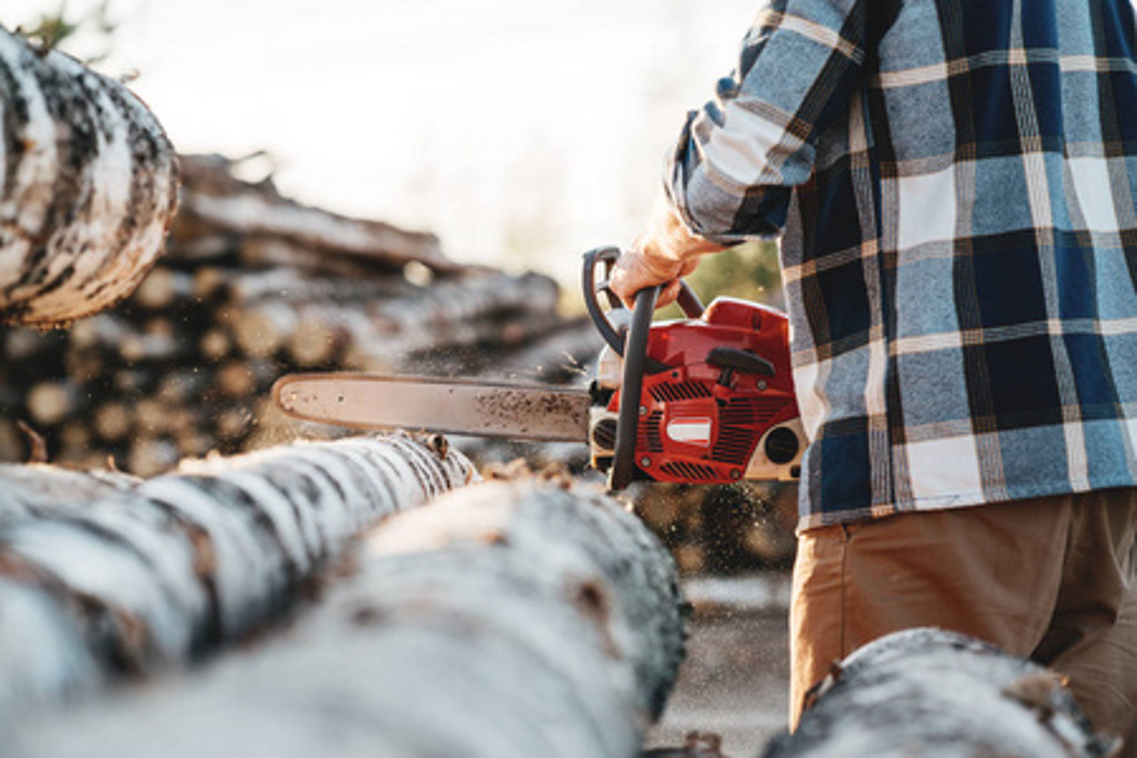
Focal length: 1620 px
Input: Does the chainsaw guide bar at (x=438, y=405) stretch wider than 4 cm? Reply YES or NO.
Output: YES
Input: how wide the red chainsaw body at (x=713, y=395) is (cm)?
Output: That'd be about 23.7 cm.
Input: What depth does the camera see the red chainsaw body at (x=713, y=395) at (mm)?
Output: 2108 mm.
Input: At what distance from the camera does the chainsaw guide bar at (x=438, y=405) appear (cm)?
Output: Estimated at 231.9 cm.
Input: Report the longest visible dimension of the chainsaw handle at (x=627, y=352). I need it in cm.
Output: It comes to about 31.0 cm.
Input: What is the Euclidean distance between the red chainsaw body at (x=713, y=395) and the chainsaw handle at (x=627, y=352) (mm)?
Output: They're about 126 mm apart.
